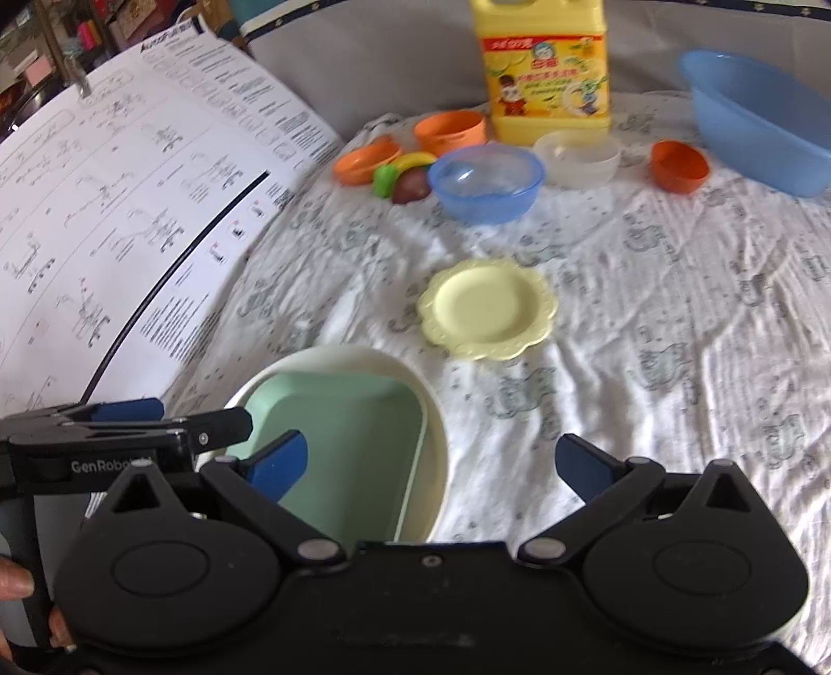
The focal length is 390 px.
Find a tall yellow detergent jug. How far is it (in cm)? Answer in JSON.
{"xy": [544, 50], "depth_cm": 32.0}
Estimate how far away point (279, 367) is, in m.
0.276
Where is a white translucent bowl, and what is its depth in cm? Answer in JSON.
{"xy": [566, 153], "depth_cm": 37.1}
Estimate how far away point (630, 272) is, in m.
0.274
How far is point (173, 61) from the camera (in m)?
0.439
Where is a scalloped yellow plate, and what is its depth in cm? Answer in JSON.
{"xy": [477, 308], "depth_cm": 28.2}
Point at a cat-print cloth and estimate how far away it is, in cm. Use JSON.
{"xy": [685, 352], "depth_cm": 22.1}
